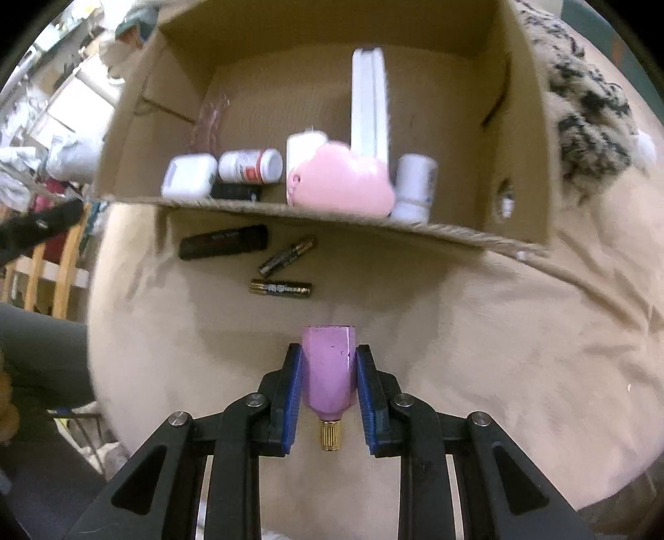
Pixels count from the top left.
depth from camera for the spot at 283,306
Report lengths in m.

roughly 0.170 m

Is the spot at 516,386 farther from the camera than the spot at 526,218? Yes or no?

yes

Is it more than 0.3 m from the camera to the spot at 413,241? Yes or no?

no

How far does the spot at 473,90 lie from the point of view of this shot (m)?

roughly 0.139 m

Tell me which of the spot at 178,408 and the spot at 420,161 is more distant from the lens.

the spot at 178,408

Estimate the distance that separates the spot at 413,241 and the spot at 420,161. Report lengths in m.

roughly 0.053 m

